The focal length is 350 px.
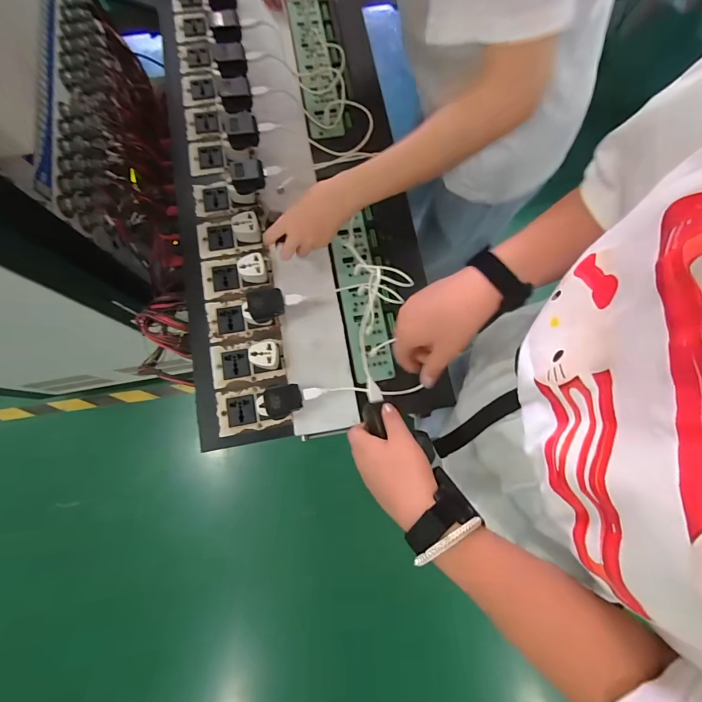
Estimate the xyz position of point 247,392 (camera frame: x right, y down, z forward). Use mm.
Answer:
(-151, 60, 512)

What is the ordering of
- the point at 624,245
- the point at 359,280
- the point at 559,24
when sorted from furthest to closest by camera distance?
the point at 359,280 > the point at 559,24 > the point at 624,245

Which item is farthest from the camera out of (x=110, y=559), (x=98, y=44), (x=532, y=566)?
(x=110, y=559)

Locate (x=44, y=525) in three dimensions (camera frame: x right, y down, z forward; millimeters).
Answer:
(-1017, 580, 1166)

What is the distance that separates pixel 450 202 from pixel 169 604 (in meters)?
1.334

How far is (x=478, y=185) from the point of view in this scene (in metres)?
0.576

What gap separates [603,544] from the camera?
0.210 meters

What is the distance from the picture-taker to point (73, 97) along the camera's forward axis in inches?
22.48

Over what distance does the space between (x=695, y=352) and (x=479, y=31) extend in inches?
13.52

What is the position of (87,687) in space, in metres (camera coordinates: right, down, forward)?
(-0.669, 0.855, 0.893)

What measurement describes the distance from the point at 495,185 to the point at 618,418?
49.0cm

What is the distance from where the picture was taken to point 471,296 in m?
0.329

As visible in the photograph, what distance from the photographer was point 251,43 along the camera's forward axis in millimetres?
625

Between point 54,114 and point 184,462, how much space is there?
3.903 ft

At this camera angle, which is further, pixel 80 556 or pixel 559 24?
pixel 80 556

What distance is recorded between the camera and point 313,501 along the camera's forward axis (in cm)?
133.0

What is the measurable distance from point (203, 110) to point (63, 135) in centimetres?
21.5

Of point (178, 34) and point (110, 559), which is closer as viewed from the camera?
point (178, 34)

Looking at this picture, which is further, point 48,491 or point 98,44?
point 48,491

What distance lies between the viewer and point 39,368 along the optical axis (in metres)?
0.944

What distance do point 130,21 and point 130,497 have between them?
1380 mm

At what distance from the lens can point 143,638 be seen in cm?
97.7

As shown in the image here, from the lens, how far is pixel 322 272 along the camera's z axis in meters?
0.557
